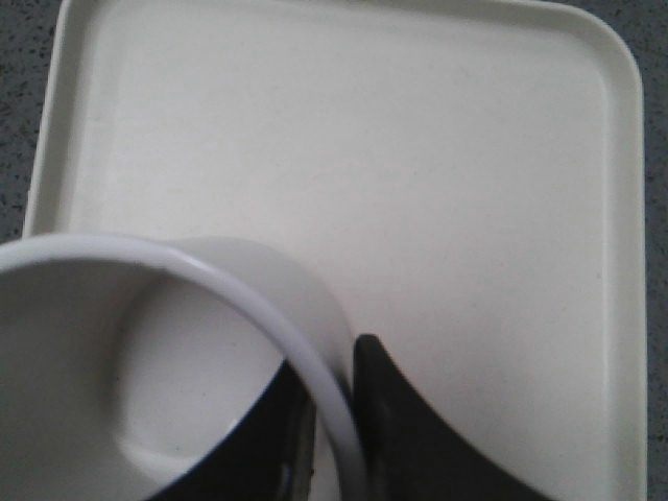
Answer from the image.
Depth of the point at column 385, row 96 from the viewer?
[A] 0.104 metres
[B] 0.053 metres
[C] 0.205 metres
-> [C] 0.205 metres
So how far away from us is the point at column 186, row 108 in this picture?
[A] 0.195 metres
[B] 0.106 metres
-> [A] 0.195 metres
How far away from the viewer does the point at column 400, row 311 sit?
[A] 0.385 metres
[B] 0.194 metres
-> [B] 0.194 metres
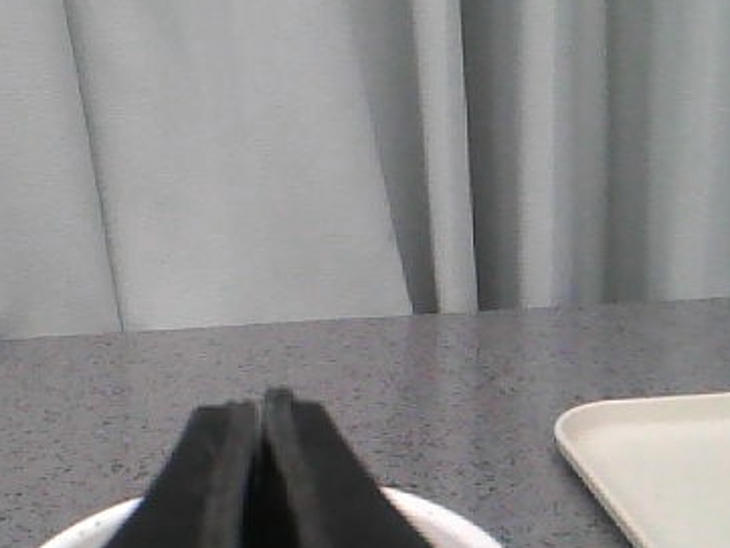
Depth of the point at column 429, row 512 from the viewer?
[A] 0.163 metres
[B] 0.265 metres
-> [B] 0.265 metres
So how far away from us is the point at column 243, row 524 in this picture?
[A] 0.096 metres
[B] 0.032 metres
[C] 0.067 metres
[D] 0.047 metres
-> [A] 0.096 metres
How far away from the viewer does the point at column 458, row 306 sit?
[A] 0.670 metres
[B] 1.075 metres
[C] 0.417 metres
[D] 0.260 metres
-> [A] 0.670 metres
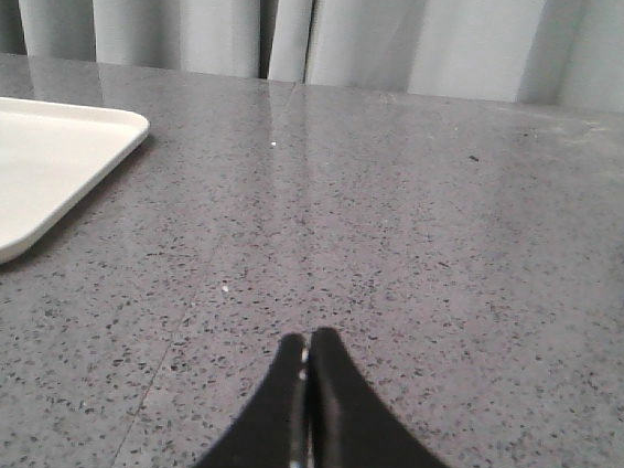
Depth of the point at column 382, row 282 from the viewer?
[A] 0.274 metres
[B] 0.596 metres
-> [A] 0.274 metres
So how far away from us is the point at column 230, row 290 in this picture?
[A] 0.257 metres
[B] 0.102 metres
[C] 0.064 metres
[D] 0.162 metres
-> [A] 0.257 metres
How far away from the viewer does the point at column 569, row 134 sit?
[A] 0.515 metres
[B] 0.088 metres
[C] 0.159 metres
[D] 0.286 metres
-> [A] 0.515 metres
